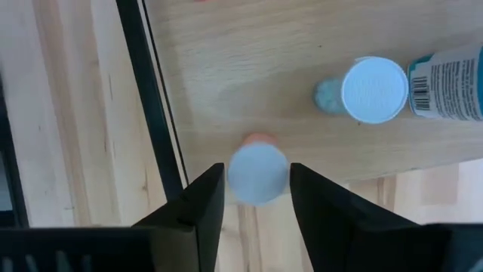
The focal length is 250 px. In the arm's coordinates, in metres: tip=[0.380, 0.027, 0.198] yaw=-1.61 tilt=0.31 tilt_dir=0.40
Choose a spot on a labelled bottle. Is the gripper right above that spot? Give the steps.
Labelled bottle: pixel (453, 72)
Going straight down, the gripper lands at: (265, 178)
Offset right in the picture ≈ 0.088 m
Offset up in the picture ≈ 0.048 m
Picture right, in the arm's axes = (cos(yaw), sin(yaw)) = (cos(-1.61), sin(-1.61)) = (-0.039, -0.999)
Picture up, in the arm's axes = (-sin(yaw), cos(yaw)) = (0.999, -0.039)
Move = offset right × picture right + offset up × picture up = 0.088 × (-0.039, -0.999) + 0.048 × (0.999, -0.039) = (0.045, -0.090) m
Goal = tip + move = (0.380, 0.027) + (0.045, -0.090) = (0.425, -0.063) m
Length of the move = √(0.045² + (-0.090)²) = 0.101 m
Lined up (within 0.02 m)? 0.101 ≥ 0.02, so no
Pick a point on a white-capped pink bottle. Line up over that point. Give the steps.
White-capped pink bottle: pixel (256, 174)
Going straight down, the gripper lands at: (265, 178)
Offset right in the picture ≈ -0.003 m
Offset up in the picture ≈ 0.003 m
Picture right, in the arm's axes = (cos(yaw), sin(yaw)) = (cos(-1.61), sin(-1.61)) = (-0.039, -0.999)
Picture up, in the arm's axes = (-sin(yaw), cos(yaw)) = (0.999, -0.039)
Move = offset right × picture right + offset up × picture up = -0.003 × (-0.039, -0.999) + 0.003 × (0.999, -0.039) = (0.003, 0.003) m
Goal = tip + move = (0.380, 0.027) + (0.003, 0.003) = (0.383, 0.030) m
Length of the move = √(0.003² + 0.003²) = 0.004 m
Lined up before moving (within 0.02 m)? 0.004 < 0.02, so yes
